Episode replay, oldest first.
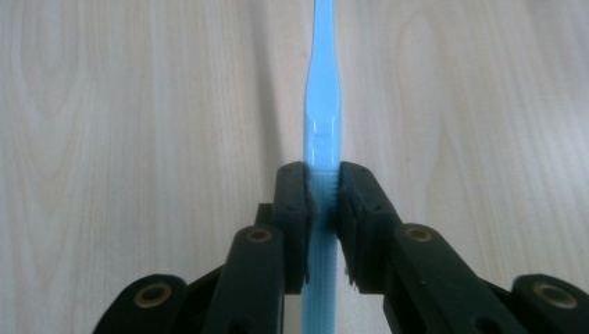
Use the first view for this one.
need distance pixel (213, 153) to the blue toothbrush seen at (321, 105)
93 millimetres

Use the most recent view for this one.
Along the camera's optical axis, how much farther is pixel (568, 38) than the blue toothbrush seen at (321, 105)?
103 millimetres

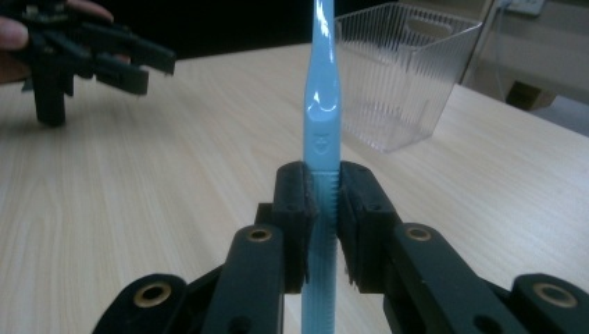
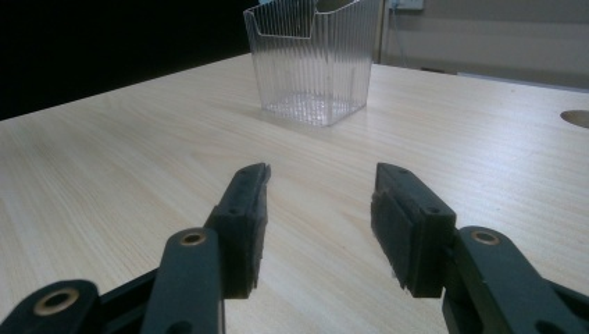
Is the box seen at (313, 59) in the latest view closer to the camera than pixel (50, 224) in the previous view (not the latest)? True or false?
false

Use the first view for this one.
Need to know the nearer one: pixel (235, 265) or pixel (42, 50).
pixel (235, 265)

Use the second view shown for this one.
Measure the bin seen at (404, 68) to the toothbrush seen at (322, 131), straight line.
197 millimetres

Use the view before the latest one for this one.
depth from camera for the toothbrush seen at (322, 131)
86 millimetres

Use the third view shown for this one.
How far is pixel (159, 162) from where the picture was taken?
274 millimetres

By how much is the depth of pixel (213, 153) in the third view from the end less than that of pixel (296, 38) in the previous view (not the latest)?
498 millimetres

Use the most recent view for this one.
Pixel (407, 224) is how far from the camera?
73 millimetres

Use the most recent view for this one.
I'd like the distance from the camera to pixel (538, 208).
193 millimetres

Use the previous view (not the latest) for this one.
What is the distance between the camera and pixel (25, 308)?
173 millimetres

